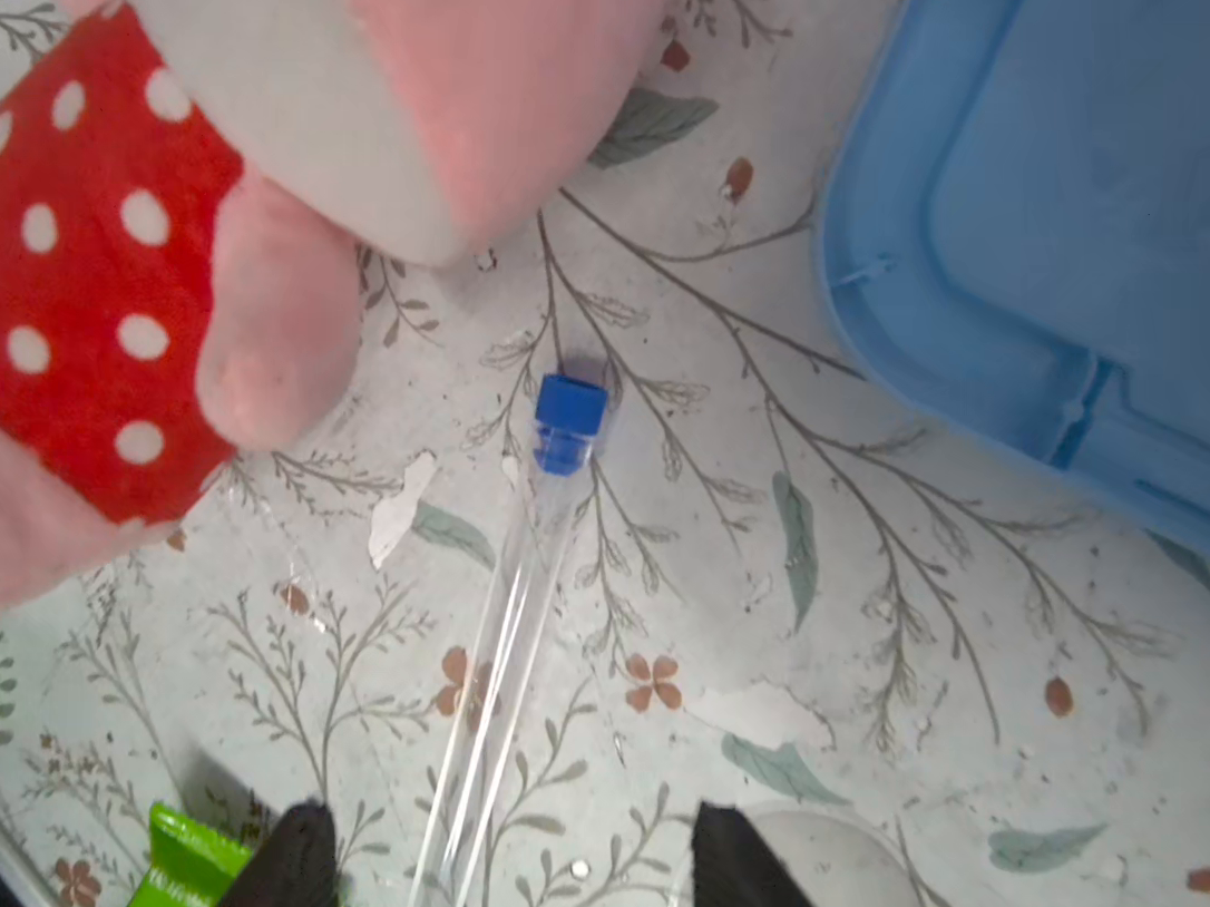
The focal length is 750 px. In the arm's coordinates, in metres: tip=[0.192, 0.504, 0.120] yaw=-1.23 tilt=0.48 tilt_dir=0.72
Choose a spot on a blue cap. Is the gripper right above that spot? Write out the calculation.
Blue cap: at (569, 402)
Going straight down, the gripper lands at: (577, 633)
Offset right in the picture ≈ -0.001 m
Offset up in the picture ≈ 0.053 m
Picture right, in the arm's axes = (cos(yaw), sin(yaw)) = (cos(-1.23), sin(-1.23)) = (0.334, -0.942)
Picture up, in the arm's axes = (-sin(yaw), cos(yaw)) = (0.942, 0.334)
Move = offset right × picture right + offset up × picture up = -0.001 × (0.334, -0.942) + 0.053 × (0.942, 0.334) = (0.050, 0.019) m
New position = tip + move = (0.192, 0.504) + (0.050, 0.019) = (0.242, 0.523) m
Distance to move = √(0.050² + 0.019²) = 0.053 m
Lined up (within 0.02 m)? 0.053 ≥ 0.02, so no
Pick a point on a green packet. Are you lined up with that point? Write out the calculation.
Green packet: at (198, 857)
Going straight down, the gripper lands at: (577, 633)
Offset right in the picture ≈ -0.096 m
Offset up in the picture ≈ -0.055 m
Picture right, in the arm's axes = (cos(yaw), sin(yaw)) = (cos(-1.23), sin(-1.23)) = (0.334, -0.942)
Picture up, in the arm's axes = (-sin(yaw), cos(yaw)) = (0.942, 0.334)
Move = offset right × picture right + offset up × picture up = -0.096 × (0.334, -0.942) + (-0.055) × (0.942, 0.334) = (-0.084, 0.072) m
New position = tip + move = (0.192, 0.504) + (-0.084, 0.072) = (0.108, 0.576) m
Distance to move = √((-0.084)² + 0.072²) = 0.111 m
Lined up (within 0.02 m)? 0.111 ≥ 0.02, so no
